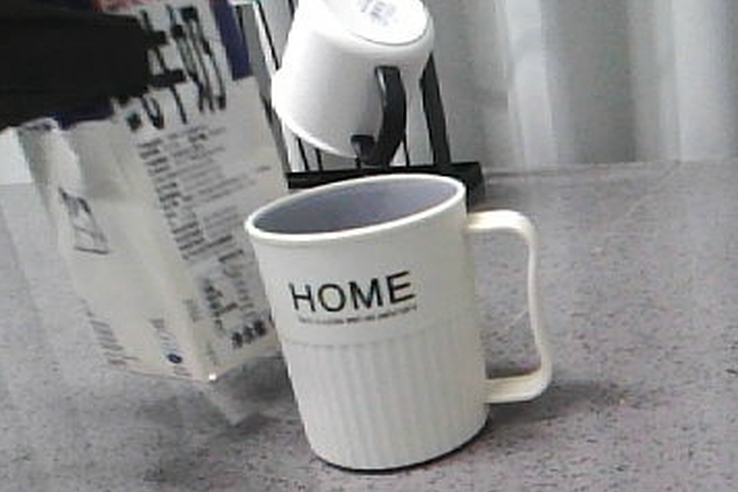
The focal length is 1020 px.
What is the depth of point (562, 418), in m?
0.414
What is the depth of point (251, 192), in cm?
41.3
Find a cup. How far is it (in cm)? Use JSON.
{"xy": [367, 266], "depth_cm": 35.0}
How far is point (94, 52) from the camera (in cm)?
34.9
